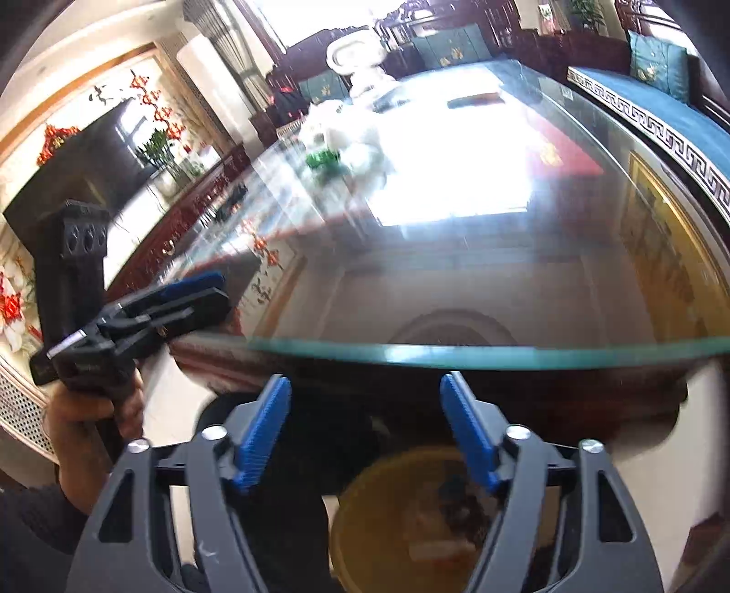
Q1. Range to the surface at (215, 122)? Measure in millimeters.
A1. 2049 millimeters.

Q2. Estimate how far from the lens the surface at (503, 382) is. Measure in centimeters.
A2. 15.0 centimeters.

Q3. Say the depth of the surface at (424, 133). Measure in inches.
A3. 15.1 inches.

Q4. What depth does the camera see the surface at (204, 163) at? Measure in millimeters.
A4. 1824 millimeters.

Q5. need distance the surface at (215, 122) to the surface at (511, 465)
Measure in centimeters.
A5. 312.2 centimeters.

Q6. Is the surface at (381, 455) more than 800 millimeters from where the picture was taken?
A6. No.

